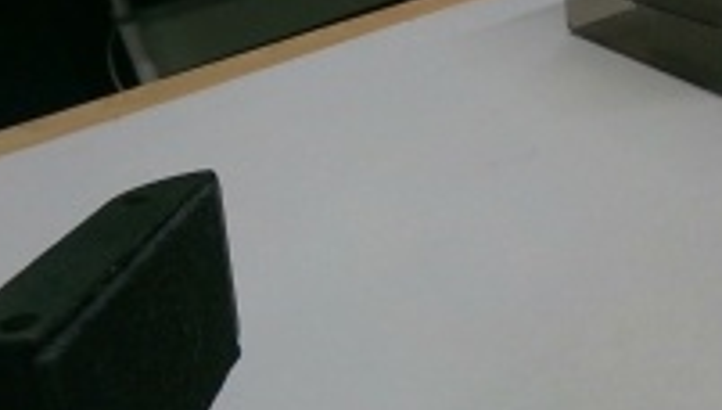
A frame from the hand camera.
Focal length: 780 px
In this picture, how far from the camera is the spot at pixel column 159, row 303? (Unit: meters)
The depth is 0.086 meters.
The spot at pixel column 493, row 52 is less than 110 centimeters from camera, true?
yes
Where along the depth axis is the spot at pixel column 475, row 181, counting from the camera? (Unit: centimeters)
35.0 centimeters.
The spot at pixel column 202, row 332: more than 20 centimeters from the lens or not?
no
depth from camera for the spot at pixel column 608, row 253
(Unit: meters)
About 0.285 meters from the camera.
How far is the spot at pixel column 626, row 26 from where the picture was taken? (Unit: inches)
It's about 16.6 inches away.
